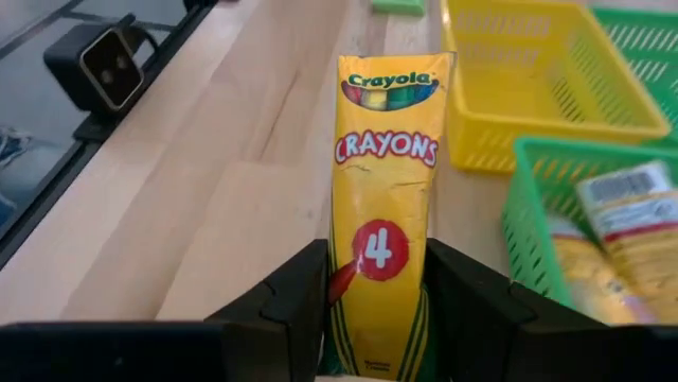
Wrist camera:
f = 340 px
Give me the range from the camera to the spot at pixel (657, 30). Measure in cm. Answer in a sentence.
The z-distance from the camera to the spot at pixel (657, 30) is 27.4 cm.
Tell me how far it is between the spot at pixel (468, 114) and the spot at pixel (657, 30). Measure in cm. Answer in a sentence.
The segment joining the spot at pixel (468, 114) and the spot at pixel (657, 30) has a length of 22.3 cm.
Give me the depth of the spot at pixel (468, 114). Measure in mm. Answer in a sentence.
The distance from the camera to the spot at pixel (468, 114) is 186 mm.
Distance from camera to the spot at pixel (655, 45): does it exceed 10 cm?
yep
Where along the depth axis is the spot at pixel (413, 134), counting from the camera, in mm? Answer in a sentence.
Along the camera's viewing axis, the spot at pixel (413, 134) is 84 mm out.
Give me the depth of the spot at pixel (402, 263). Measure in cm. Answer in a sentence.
In this image, the depth of the spot at pixel (402, 263) is roughly 8.2 cm.
